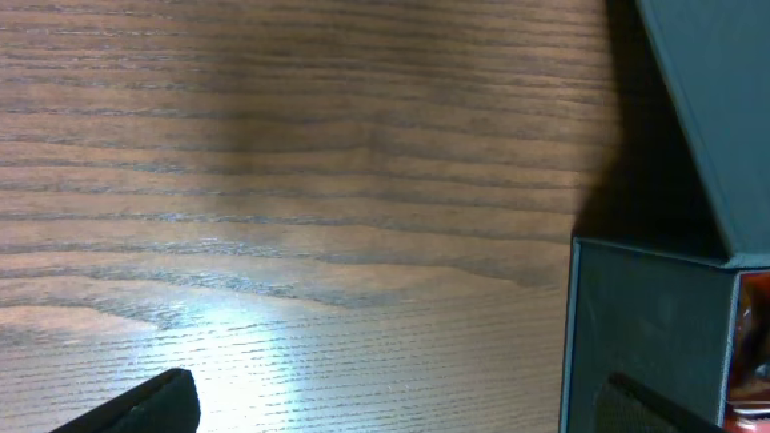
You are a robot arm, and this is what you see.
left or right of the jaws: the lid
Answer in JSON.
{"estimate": "right"}

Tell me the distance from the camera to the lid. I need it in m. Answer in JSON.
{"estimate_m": 0.164}

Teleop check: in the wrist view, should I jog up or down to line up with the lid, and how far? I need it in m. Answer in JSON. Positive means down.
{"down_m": -0.067}

